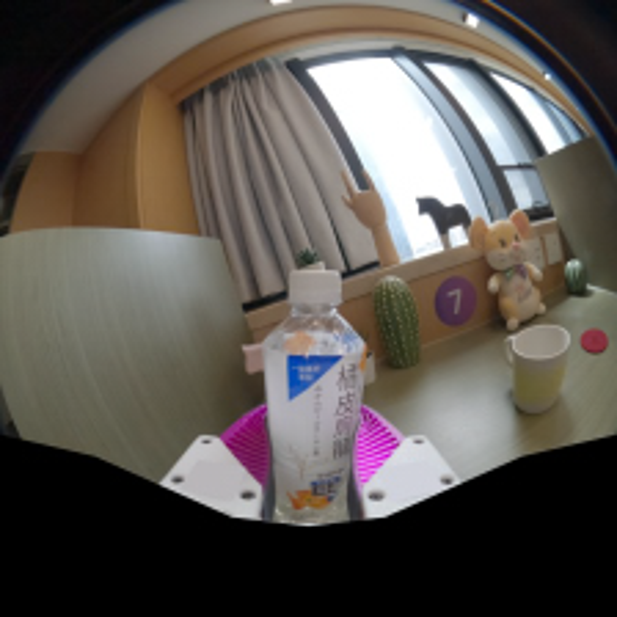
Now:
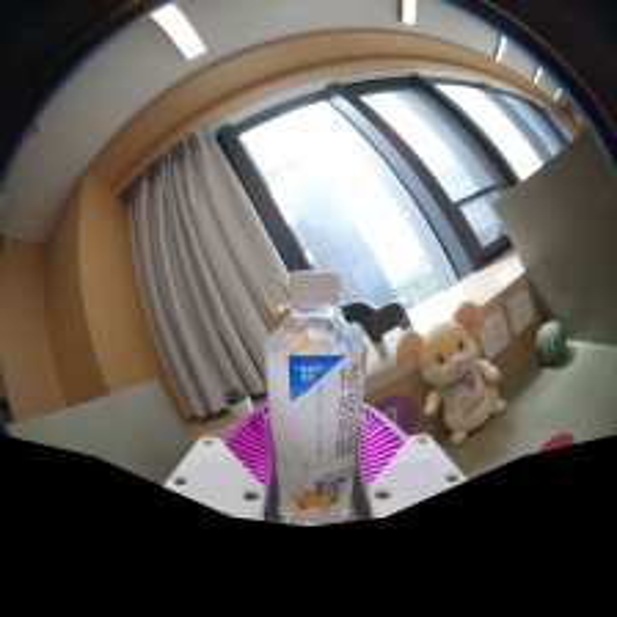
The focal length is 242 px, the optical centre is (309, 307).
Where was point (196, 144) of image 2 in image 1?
[267, 68]
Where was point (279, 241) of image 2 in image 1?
[343, 156]
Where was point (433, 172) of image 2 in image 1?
[484, 137]
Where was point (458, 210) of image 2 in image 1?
[502, 173]
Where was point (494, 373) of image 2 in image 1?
[538, 274]
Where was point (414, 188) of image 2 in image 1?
[465, 145]
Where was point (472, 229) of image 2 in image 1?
[511, 191]
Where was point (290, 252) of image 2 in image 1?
[357, 168]
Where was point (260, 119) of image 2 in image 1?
[328, 60]
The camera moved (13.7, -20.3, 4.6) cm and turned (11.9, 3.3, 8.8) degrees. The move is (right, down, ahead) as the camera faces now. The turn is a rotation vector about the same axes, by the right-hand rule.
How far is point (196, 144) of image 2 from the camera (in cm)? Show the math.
Same point in image 1: (267, 68)
Lens distortion: too large to triangulate
Estimated depth: about 95.3 cm
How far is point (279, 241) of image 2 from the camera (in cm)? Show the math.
Same point in image 1: (343, 156)
Lens distortion: too large to triangulate
Estimated depth: about 101.4 cm
